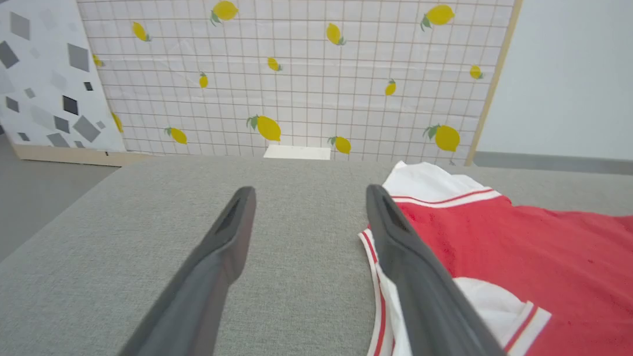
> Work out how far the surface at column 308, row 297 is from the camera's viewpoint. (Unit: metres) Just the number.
0.244
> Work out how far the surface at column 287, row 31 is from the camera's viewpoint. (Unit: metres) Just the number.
0.791
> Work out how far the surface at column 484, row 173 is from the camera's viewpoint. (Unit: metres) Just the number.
0.442
